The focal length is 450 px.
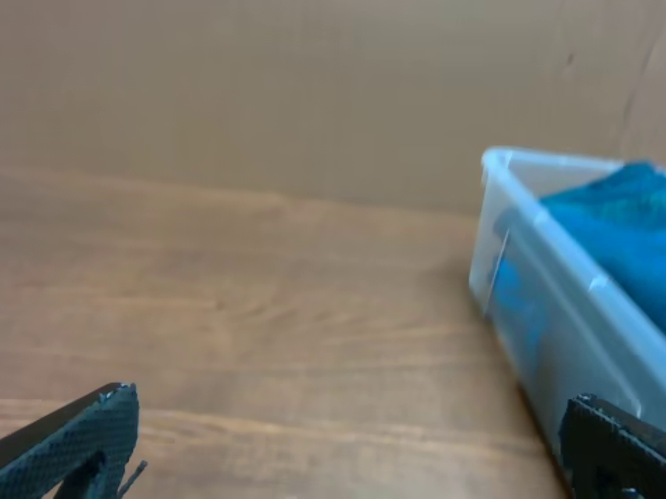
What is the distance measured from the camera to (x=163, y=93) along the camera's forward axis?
0.56 m

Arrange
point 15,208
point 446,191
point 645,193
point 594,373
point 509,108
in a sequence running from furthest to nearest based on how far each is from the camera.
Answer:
point 446,191
point 509,108
point 15,208
point 645,193
point 594,373

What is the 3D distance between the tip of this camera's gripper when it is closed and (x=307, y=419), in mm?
220

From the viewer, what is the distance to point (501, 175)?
373mm

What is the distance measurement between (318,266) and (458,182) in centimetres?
26.1

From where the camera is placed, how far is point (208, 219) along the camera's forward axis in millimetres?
532

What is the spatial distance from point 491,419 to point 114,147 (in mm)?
551

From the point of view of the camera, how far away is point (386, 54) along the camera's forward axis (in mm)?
536

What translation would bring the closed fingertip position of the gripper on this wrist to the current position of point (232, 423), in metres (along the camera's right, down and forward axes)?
(-0.068, 0.078, 0.196)

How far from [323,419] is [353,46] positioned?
42.4cm

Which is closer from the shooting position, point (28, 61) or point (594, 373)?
point (594, 373)

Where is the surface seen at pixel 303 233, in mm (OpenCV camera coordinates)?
(-34, -18, 528)

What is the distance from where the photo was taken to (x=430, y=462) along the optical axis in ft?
0.92

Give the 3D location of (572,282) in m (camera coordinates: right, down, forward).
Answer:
(0.144, 0.020, 0.262)

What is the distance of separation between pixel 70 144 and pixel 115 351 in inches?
15.15

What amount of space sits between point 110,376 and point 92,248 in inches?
7.25

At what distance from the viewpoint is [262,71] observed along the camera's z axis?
548 mm

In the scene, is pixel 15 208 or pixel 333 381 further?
pixel 15 208

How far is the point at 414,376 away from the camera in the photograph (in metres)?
0.34

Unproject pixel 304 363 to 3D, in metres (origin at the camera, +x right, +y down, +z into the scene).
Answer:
(-0.021, 0.087, 0.344)

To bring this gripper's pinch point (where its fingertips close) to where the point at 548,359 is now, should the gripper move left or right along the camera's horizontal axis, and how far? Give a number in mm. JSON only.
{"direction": "right", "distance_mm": 145}

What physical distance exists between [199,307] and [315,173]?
282 millimetres

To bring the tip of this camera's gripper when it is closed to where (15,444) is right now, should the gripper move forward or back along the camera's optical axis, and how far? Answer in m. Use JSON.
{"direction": "back", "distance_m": 0.027}

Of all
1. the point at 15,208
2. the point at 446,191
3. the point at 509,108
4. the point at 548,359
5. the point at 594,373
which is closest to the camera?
the point at 594,373

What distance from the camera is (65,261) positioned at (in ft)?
1.41

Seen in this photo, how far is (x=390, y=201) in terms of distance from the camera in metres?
0.63

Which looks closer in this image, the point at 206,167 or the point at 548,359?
the point at 548,359
